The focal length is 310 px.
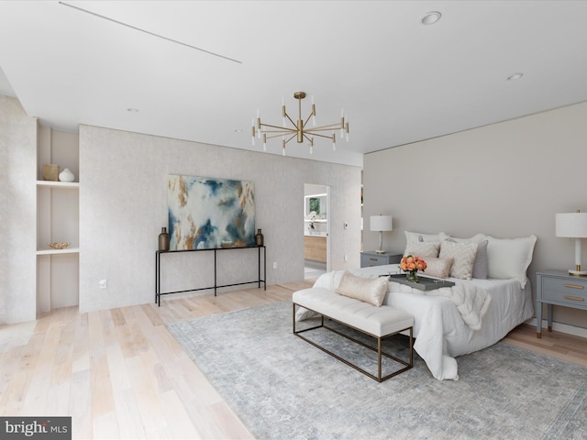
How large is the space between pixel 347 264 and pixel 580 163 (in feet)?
14.8

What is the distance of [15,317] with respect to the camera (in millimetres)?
3789

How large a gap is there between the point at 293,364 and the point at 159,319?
82.5 inches

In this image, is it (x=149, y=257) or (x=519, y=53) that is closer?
(x=519, y=53)

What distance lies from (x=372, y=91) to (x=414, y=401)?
2720 mm

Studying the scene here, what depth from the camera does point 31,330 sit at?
138 inches

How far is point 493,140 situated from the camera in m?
4.05

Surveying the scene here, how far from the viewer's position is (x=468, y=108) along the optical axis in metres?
3.54

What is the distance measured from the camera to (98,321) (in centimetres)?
380

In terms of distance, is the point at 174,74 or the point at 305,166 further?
the point at 305,166

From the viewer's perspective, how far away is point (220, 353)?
9.48 feet

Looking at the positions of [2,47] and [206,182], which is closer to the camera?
[2,47]

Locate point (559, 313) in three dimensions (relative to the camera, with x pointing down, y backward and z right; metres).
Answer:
(1.07, -3.51, 3.05)

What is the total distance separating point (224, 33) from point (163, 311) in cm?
358

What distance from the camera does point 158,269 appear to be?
456 centimetres

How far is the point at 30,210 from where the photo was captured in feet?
12.6

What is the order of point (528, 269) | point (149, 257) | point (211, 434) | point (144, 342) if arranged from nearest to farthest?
point (211, 434)
point (144, 342)
point (528, 269)
point (149, 257)

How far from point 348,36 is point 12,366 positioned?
3.82 metres

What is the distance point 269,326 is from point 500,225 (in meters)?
3.25

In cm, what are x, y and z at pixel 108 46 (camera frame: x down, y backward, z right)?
(-129, -226, -137)

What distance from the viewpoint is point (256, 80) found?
2801mm

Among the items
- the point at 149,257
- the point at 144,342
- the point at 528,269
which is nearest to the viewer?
the point at 144,342

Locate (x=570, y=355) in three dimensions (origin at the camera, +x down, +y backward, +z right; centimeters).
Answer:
(127, -287, 260)
